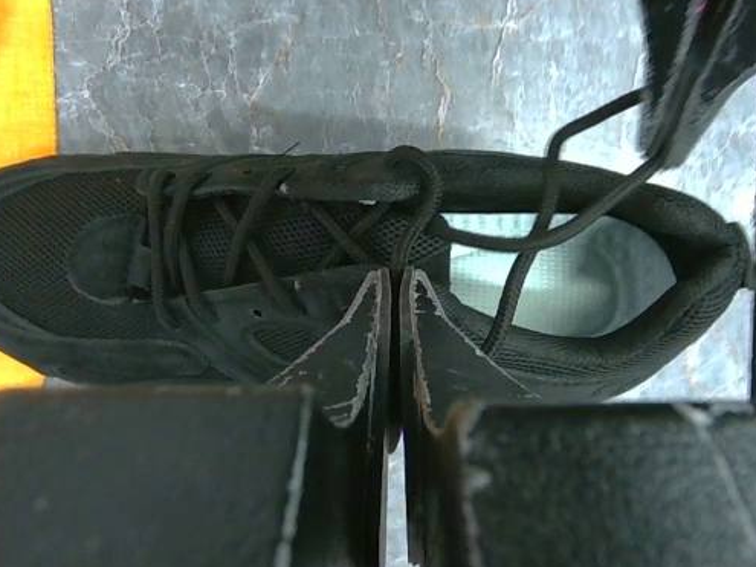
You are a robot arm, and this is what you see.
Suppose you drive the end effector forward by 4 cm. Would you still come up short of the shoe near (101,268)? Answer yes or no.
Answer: no
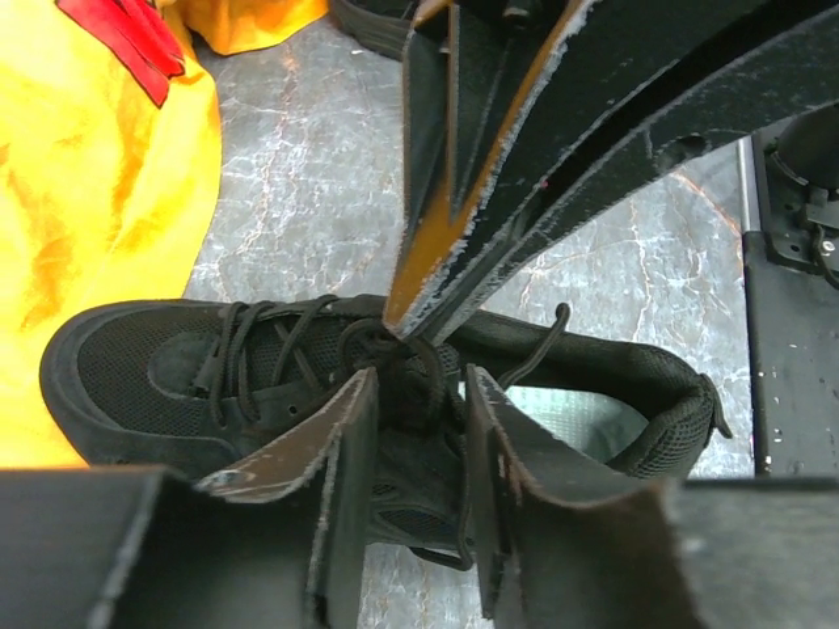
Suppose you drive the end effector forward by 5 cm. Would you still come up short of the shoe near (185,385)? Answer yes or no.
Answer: no
